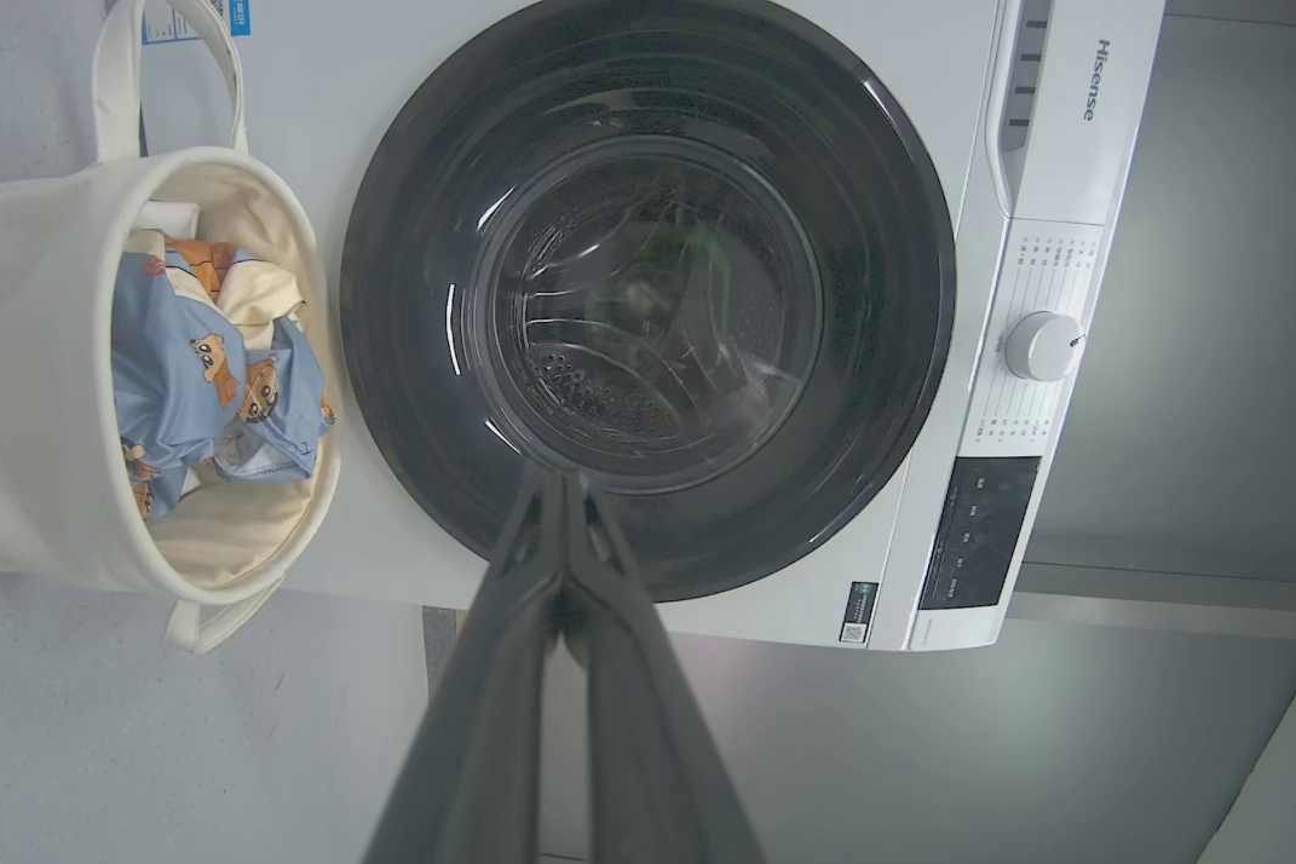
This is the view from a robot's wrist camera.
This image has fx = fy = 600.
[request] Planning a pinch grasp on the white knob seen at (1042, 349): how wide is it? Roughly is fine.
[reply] 54mm
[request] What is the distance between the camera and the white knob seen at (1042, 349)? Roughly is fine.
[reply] 455mm
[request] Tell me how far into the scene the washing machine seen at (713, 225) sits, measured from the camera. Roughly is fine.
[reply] 490mm
